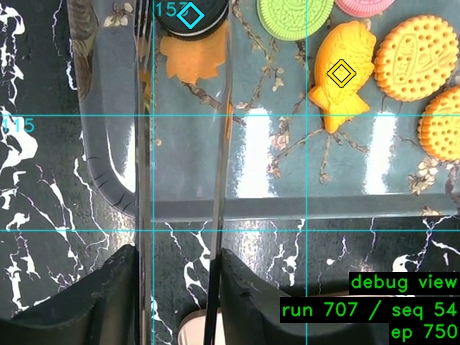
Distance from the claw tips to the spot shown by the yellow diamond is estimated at 0.15 m.
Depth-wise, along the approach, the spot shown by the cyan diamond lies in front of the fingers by 0.13 m.
